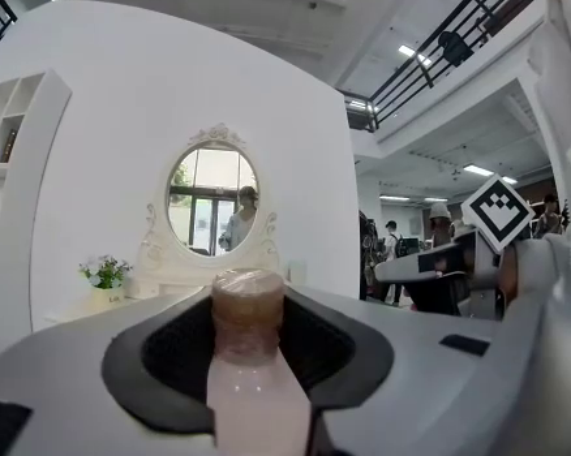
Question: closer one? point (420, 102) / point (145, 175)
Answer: Point (145, 175)

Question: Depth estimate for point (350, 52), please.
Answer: Around 3.56 metres

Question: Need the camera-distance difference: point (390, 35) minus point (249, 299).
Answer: Around 2.99 metres

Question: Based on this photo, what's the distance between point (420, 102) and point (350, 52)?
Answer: Around 2.80 metres

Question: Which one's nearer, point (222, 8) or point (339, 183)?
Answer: Point (339, 183)

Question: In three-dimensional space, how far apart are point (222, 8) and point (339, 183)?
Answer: Around 5.02 metres

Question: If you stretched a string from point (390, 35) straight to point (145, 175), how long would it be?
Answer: Around 5.71 metres

